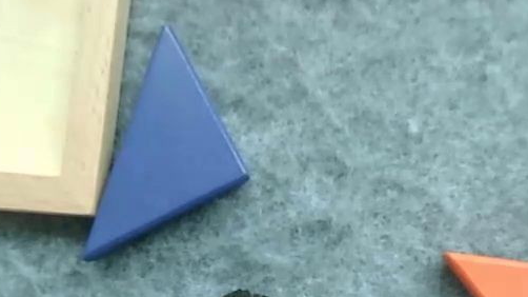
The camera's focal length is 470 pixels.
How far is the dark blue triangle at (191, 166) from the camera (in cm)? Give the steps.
Real span ≈ 3.3 cm
Endpoints: (122, 141), (240, 184)
Span in pixels = √((240 − 122)² + (184 − 141)²) = 126 px
Distance from the camera = focal length × real span ÷ span in pixels = 470 × 3.3 ÷ 126 = 12.3 cm
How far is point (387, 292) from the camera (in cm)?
13.0
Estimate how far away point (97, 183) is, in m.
0.122
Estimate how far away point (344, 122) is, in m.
0.134
